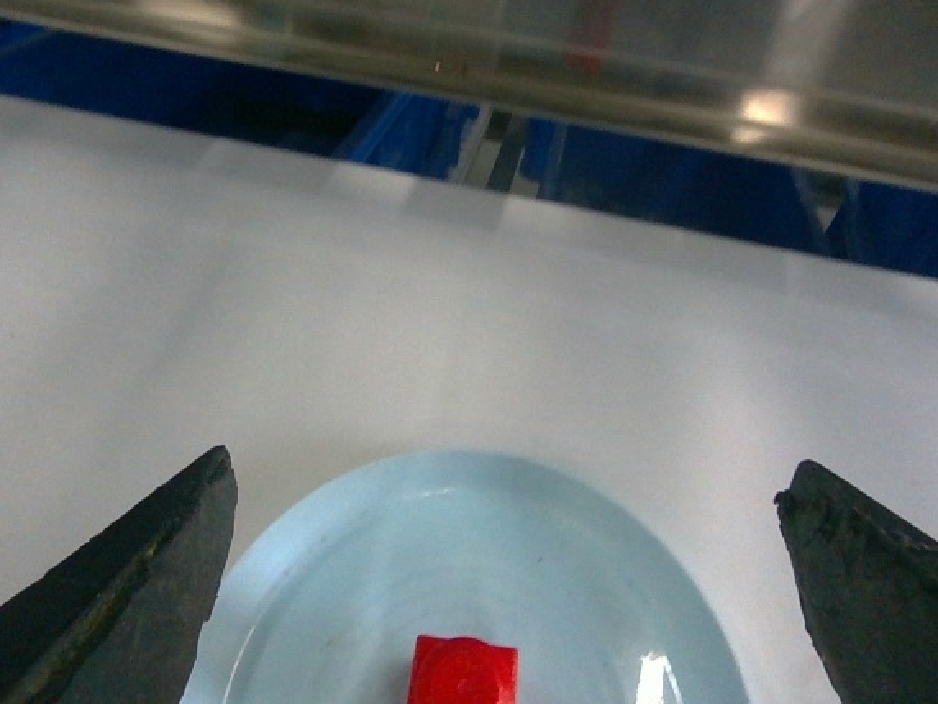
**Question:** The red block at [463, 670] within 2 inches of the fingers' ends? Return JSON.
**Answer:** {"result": false}

